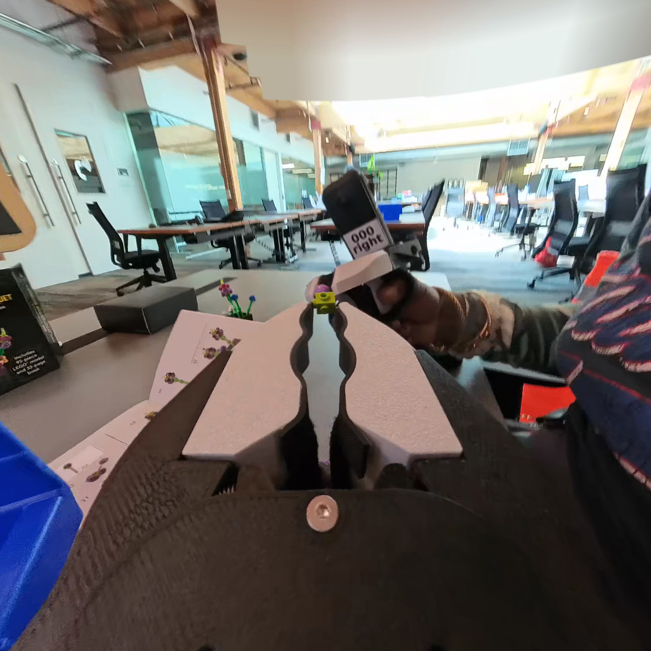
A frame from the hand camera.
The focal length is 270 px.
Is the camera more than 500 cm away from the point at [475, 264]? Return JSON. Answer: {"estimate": false}
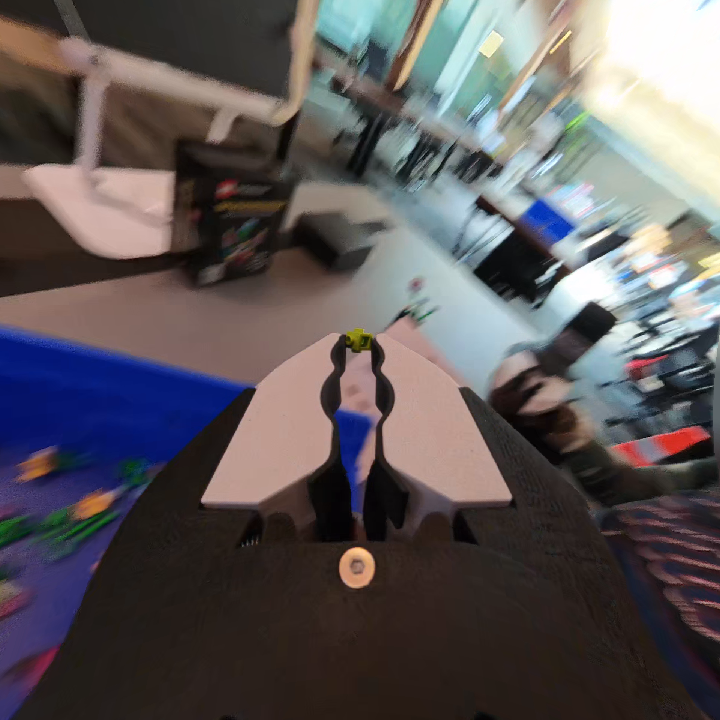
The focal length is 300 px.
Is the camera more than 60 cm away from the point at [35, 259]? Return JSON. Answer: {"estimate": false}
